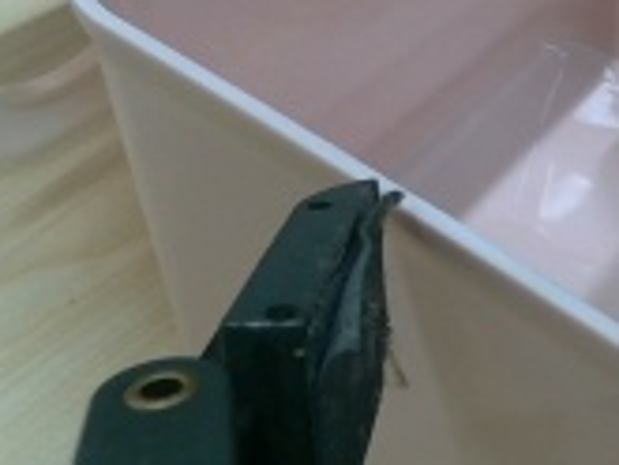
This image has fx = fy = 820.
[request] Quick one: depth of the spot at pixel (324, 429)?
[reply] The spot at pixel (324, 429) has a depth from the camera of 7.6cm.
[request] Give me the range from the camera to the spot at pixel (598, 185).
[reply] Along the camera's viewing axis, the spot at pixel (598, 185) is 27.2cm out.
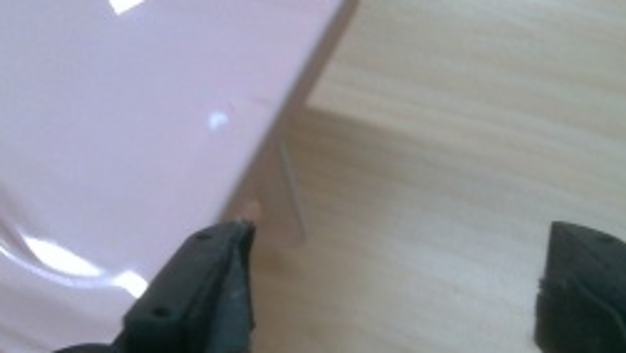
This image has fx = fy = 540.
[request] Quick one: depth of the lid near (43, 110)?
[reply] The lid near (43, 110) has a depth from the camera of 20.6cm.
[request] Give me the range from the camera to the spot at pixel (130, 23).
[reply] Along the camera's viewing axis, the spot at pixel (130, 23) is 21.5cm out.
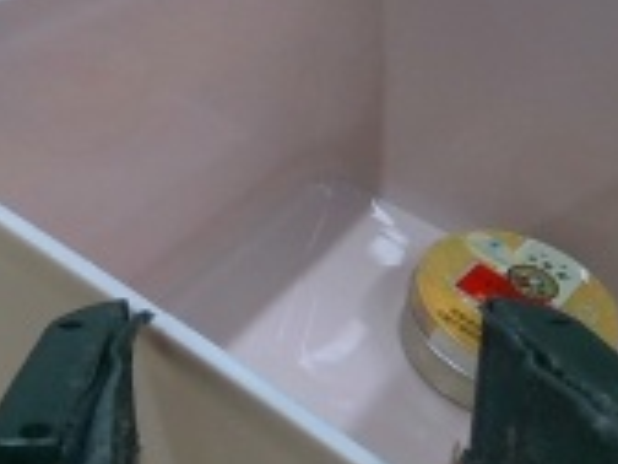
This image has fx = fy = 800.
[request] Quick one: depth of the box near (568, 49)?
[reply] The box near (568, 49) has a depth from the camera of 28.1cm.
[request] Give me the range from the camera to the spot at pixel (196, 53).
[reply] Along the camera's viewing axis, the spot at pixel (196, 53) is 24.4cm out.
